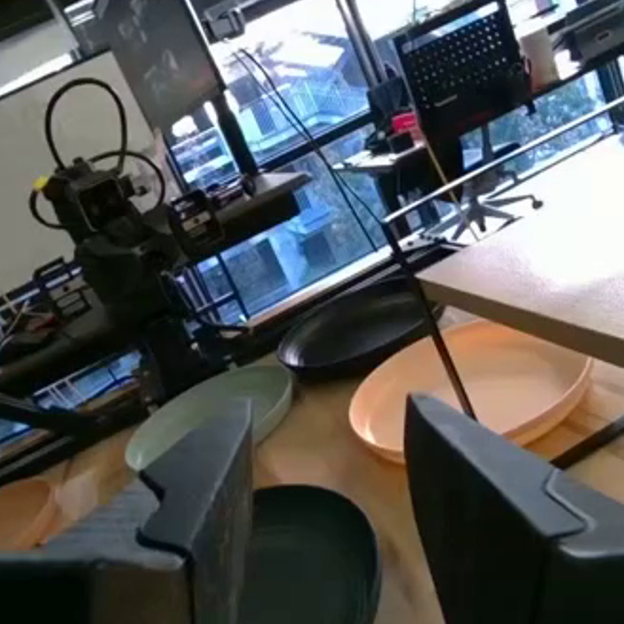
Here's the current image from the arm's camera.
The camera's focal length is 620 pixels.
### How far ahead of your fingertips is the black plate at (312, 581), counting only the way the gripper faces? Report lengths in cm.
18.7 cm

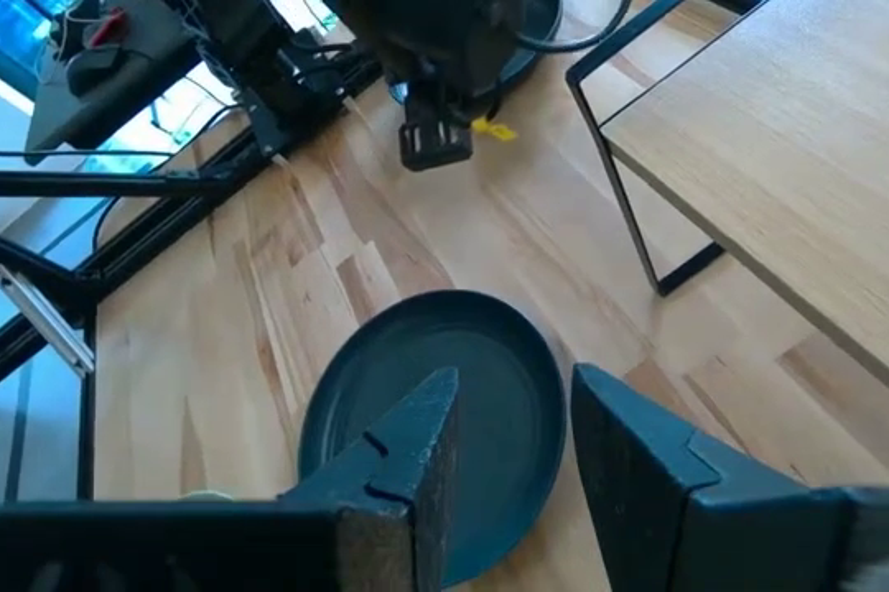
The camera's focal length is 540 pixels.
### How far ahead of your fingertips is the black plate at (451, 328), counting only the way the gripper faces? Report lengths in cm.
27.1 cm

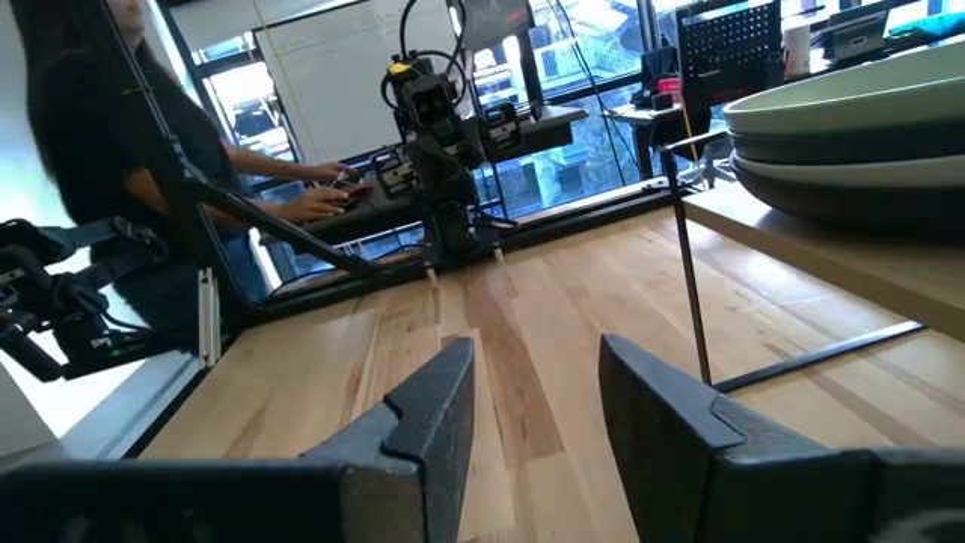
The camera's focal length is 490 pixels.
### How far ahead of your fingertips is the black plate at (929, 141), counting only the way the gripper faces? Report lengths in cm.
6.5 cm

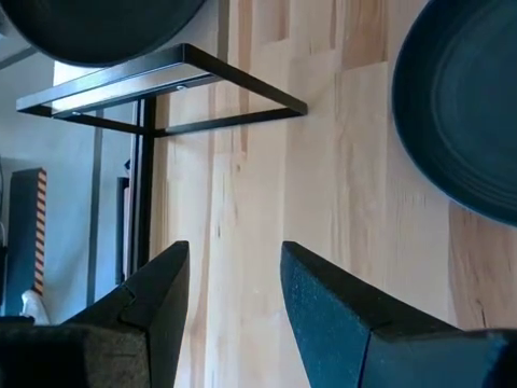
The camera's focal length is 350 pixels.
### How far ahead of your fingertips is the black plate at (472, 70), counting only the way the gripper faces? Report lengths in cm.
17.0 cm

